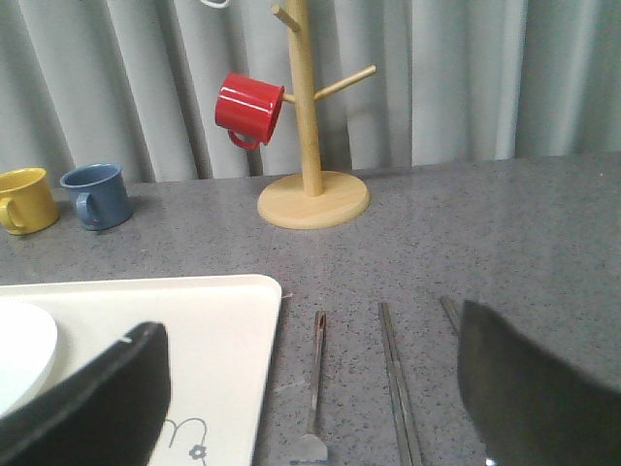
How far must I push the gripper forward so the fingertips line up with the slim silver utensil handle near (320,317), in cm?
About 27.4 cm
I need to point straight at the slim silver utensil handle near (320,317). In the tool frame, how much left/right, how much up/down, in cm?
0.7 cm to the right and 16.1 cm down
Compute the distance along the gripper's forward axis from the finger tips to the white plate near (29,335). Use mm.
About 272 mm
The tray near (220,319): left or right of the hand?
Left
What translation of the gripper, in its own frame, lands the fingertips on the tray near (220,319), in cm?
8.5 cm to the left, 16.8 cm down and 28.2 cm forward
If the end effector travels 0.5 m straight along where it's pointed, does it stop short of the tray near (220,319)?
No
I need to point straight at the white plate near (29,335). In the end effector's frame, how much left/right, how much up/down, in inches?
10.1 in to the left and 7.0 in down
